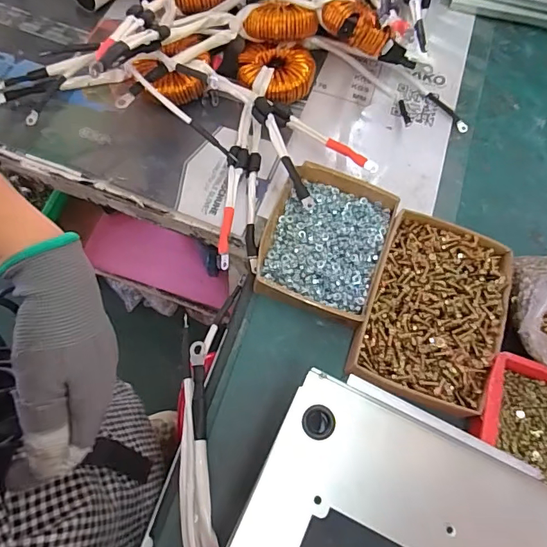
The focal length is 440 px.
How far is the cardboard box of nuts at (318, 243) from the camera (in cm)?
55.0
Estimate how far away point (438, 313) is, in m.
0.49
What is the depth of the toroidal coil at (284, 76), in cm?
64.7
